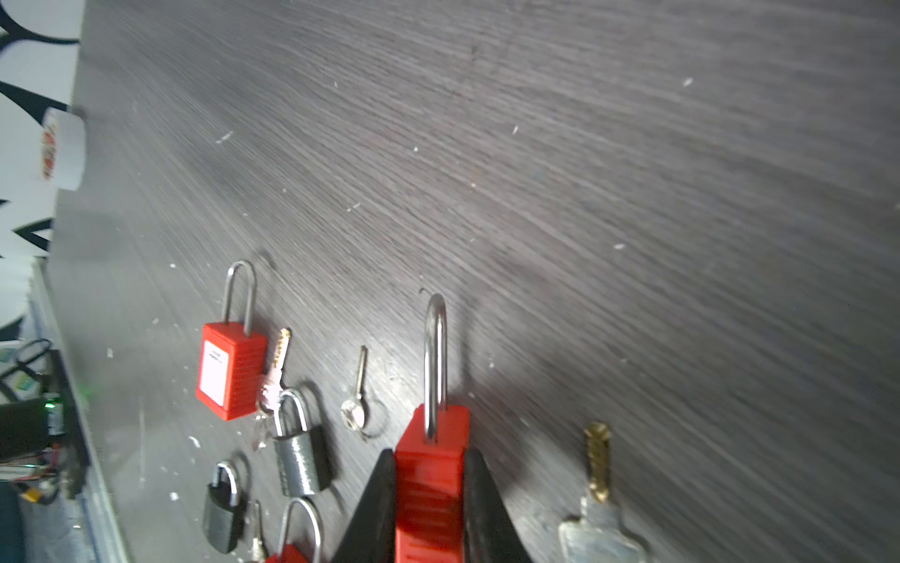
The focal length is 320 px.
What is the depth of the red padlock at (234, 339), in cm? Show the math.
Actual size ≈ 3.9 cm
Endpoints: (203, 336), (267, 343)
Size in pixels = √((267 − 203)² + (343 − 336)²) = 64 px
Distance from the camera = focal length × actual size ÷ size in pixels = 320 × 3.9 ÷ 64 = 19.5 cm
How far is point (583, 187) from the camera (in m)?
0.105
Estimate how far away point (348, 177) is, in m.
0.161
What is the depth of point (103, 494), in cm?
34.9
